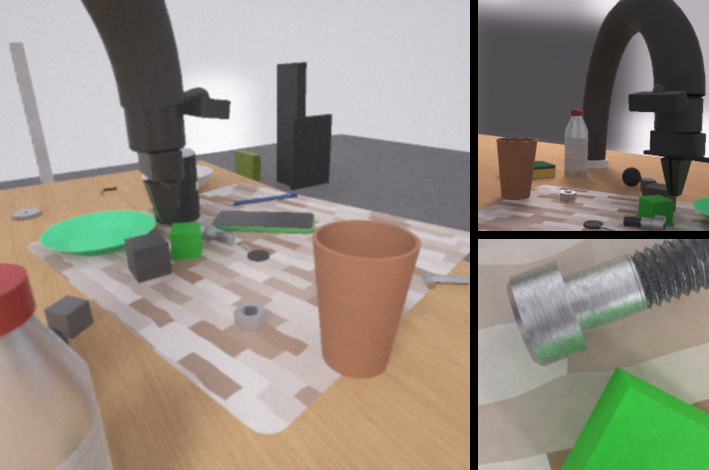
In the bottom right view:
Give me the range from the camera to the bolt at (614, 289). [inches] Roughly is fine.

6

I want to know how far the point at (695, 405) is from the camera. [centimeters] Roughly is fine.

17

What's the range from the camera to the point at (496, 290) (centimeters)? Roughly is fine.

16

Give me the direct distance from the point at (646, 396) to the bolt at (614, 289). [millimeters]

29

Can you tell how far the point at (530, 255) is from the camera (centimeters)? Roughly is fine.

16

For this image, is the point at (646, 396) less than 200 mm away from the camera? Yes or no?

yes

